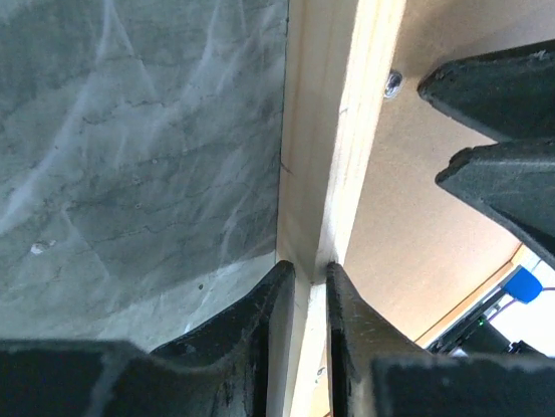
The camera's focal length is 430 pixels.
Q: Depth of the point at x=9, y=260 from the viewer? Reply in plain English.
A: Looks like 9.5 centimetres.
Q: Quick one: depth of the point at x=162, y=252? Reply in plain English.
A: The camera is 12.1 centimetres from the point at x=162, y=252.
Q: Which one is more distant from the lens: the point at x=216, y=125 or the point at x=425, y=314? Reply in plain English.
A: The more distant is the point at x=425, y=314.
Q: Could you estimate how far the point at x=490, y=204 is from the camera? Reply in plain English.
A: That's 10.8 centimetres.
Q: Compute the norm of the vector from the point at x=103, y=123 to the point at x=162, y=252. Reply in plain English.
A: approx 4.4 centimetres
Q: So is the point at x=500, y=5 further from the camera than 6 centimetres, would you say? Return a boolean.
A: true
